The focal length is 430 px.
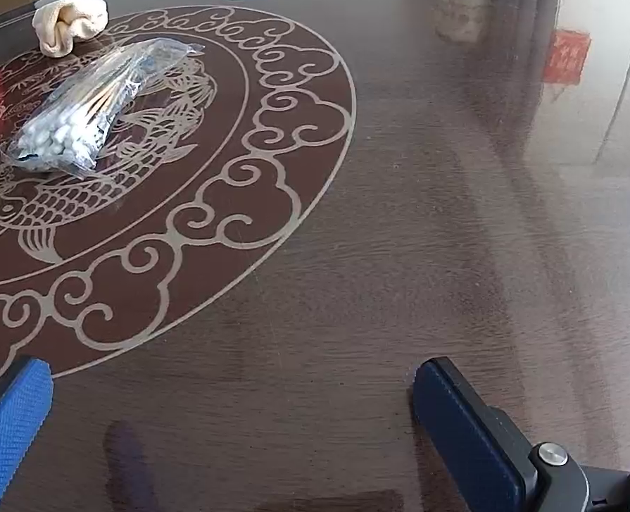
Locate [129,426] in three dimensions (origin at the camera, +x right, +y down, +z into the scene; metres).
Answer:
(-0.055, 0.054, 0.119)

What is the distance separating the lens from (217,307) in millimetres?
144

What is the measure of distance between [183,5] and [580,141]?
31.8cm

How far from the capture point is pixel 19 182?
0.627ft

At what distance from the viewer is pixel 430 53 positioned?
0.24 metres

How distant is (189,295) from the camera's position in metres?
0.15

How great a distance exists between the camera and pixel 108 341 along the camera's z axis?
137mm

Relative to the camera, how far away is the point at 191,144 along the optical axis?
0.644 feet

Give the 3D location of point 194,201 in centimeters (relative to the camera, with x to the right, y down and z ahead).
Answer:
(-4.9, -2.2, 17.3)

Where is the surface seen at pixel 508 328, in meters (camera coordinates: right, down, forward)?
(0.066, 0.024, 0.134)

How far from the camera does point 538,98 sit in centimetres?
20.7

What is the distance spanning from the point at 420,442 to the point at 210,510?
62 mm

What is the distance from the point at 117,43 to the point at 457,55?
0.820ft

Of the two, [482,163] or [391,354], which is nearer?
[391,354]

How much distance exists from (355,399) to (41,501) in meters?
0.10

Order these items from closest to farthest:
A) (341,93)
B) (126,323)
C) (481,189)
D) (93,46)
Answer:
(126,323) → (481,189) → (341,93) → (93,46)

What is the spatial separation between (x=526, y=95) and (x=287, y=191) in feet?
0.49

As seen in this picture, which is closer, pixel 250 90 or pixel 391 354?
pixel 391 354

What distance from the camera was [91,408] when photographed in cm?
12.2

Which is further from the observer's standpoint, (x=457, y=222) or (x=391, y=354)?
(x=457, y=222)

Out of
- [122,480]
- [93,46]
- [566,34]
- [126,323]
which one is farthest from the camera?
[93,46]

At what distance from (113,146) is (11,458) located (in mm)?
171

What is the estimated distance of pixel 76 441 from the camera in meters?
0.12
